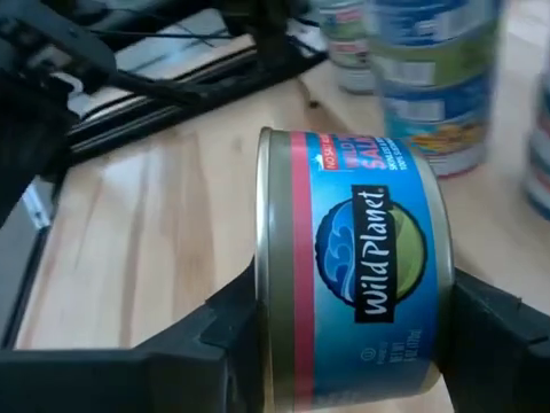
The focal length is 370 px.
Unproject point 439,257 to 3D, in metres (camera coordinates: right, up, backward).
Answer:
(0.038, -0.012, -0.082)

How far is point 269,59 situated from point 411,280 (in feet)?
1.615

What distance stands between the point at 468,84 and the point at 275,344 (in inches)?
8.51

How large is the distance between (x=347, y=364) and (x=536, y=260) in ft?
0.685

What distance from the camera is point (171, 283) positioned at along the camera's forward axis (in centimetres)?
39.3

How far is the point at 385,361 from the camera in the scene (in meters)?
0.081

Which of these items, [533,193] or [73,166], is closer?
[533,193]

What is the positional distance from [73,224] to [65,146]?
143 millimetres

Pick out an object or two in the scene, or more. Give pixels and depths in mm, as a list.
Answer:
- blue label (362, 264): 79 mm

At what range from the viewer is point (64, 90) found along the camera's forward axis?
0.766ft

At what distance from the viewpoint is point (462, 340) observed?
75 millimetres

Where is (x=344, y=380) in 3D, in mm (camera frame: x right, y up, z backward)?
(16, -39, -82)

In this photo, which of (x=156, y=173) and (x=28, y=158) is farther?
(x=156, y=173)

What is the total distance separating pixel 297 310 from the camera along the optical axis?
0.256 feet

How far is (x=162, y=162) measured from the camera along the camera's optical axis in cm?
52.8

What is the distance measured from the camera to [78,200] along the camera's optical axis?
547 millimetres

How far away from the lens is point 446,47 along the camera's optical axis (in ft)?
0.673

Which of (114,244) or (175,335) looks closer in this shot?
(175,335)
